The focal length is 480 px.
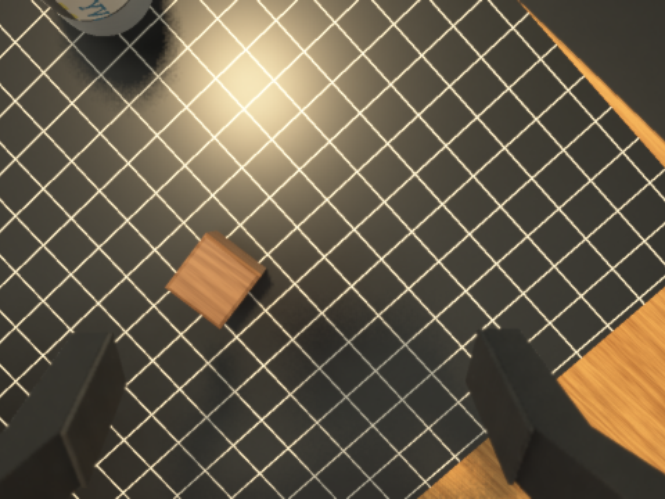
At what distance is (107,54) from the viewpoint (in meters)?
0.186

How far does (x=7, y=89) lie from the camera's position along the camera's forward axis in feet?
0.606

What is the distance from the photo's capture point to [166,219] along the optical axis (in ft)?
0.632

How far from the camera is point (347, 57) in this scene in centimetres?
19.3

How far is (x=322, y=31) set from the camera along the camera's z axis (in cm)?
19.2

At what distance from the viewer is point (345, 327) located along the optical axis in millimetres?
201

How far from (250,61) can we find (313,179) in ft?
0.175

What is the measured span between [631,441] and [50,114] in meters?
0.275

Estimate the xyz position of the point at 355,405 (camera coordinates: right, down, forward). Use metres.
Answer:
(0.009, 0.065, 0.203)

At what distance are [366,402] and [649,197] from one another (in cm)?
14.0

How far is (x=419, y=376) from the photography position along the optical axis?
0.204 metres

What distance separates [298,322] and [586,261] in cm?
11.9

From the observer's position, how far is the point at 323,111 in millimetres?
194

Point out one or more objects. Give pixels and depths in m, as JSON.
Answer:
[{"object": "block", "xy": [215, 277], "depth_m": 0.170}]

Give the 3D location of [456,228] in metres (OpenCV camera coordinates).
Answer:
(0.050, -0.009, 0.201)
